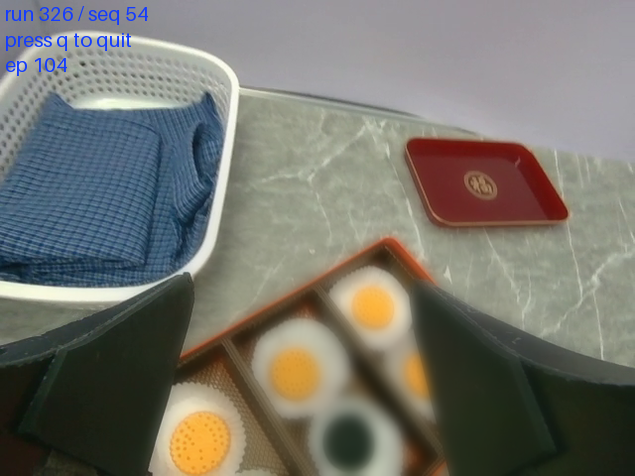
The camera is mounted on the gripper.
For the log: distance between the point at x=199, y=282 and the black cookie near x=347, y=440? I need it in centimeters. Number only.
21.8
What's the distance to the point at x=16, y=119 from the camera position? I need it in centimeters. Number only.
41.6
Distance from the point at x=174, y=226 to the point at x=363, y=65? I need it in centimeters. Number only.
39.4
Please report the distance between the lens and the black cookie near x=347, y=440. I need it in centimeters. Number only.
35.0
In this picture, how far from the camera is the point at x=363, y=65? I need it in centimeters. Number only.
60.1
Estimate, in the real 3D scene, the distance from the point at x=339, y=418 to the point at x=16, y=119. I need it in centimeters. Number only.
45.9
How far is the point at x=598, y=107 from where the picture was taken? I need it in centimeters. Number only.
64.0
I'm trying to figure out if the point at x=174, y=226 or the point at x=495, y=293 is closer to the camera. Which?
point at x=174, y=226
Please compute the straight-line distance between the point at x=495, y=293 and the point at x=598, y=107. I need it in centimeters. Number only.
40.4
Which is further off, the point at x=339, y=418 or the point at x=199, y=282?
point at x=199, y=282
